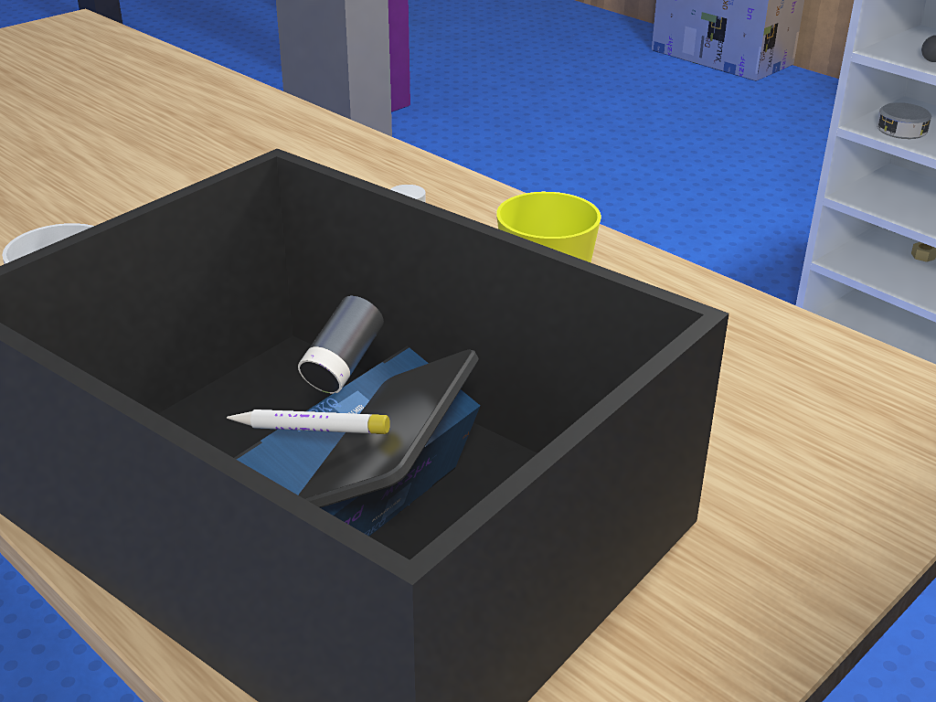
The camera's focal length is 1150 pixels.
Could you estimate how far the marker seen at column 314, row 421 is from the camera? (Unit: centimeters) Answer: 68.8 centimetres
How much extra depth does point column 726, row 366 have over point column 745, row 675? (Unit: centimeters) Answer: 27.7 centimetres
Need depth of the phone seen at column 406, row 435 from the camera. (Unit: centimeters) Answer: 66.4 centimetres
